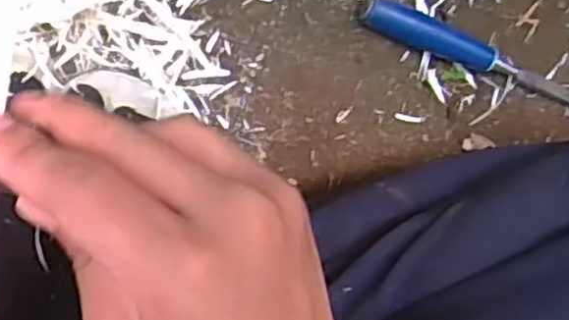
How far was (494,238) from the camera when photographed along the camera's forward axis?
0.346 m

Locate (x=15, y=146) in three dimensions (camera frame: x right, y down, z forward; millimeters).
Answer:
(-77, -4, 213)

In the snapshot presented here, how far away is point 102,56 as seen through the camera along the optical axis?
0.519 m

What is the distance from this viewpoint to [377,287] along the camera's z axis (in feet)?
1.224

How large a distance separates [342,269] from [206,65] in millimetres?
206

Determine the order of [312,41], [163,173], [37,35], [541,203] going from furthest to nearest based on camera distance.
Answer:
[312,41] → [37,35] → [541,203] → [163,173]

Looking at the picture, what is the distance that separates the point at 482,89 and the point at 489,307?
27.1cm

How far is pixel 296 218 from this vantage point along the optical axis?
234mm

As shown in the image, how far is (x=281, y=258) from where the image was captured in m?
0.225

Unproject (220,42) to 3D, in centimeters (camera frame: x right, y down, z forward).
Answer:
(-4.6, -8.5, 53.8)

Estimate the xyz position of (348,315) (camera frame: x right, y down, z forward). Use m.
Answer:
(0.032, 0.079, 0.377)

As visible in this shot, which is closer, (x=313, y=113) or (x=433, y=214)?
(x=433, y=214)

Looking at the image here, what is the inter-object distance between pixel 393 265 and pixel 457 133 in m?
0.225

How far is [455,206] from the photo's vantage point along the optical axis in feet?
1.204

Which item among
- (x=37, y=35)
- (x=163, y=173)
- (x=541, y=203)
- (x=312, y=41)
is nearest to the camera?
(x=163, y=173)

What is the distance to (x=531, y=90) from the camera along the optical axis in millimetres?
582

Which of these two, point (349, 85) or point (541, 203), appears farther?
point (349, 85)

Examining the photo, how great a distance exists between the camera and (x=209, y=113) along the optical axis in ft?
1.752

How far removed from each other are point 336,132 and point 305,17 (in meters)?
0.087

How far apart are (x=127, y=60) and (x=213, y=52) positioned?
62 mm

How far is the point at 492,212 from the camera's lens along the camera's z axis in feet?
1.162

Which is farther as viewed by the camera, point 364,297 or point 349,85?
point 349,85

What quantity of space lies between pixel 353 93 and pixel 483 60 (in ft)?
0.330
